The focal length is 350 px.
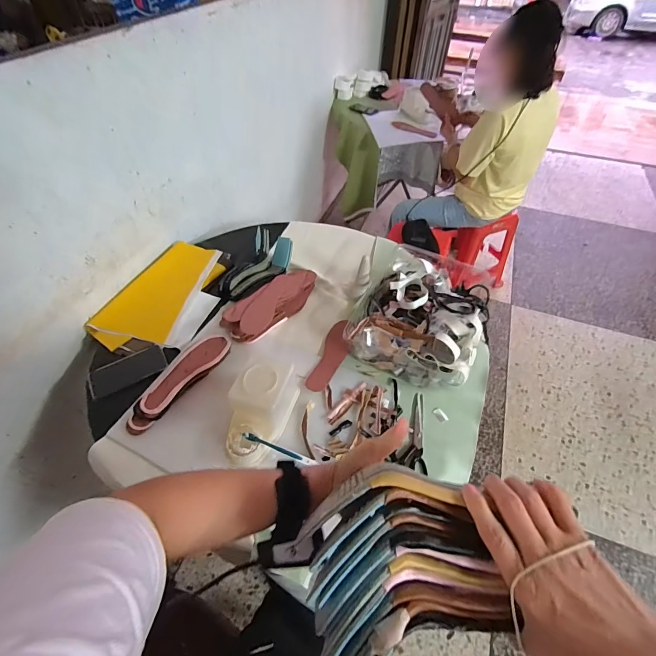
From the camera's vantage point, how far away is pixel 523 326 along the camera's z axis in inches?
71.44

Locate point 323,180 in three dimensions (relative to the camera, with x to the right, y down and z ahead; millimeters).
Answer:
(-27, -921, 2208)

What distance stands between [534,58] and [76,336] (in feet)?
5.38

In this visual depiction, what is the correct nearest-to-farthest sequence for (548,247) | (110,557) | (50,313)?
(110,557) < (50,313) < (548,247)

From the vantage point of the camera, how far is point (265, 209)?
5.223 feet

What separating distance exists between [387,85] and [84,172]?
1.80 meters

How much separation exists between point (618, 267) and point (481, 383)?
185.7 centimetres

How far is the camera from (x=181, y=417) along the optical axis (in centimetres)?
73.5

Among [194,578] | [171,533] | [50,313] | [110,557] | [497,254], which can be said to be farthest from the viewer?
[497,254]

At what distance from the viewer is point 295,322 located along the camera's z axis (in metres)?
0.93

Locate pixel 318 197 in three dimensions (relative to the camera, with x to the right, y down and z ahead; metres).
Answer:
(-0.058, -0.819, 2.223)

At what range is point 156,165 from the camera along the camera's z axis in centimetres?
95.6

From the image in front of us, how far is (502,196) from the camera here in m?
1.50

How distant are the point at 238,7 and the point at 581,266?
2.10 meters

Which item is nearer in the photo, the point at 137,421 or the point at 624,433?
the point at 137,421

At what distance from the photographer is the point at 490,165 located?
4.629 ft

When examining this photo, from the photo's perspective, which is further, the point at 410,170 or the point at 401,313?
the point at 410,170

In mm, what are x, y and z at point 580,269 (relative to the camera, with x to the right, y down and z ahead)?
(1457, -336, 2050)

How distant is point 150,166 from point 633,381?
6.837 feet

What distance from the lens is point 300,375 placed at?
32.05 inches

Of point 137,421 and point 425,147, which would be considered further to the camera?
point 425,147

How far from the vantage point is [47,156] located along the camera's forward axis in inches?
26.96

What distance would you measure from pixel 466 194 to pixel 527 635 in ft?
5.25
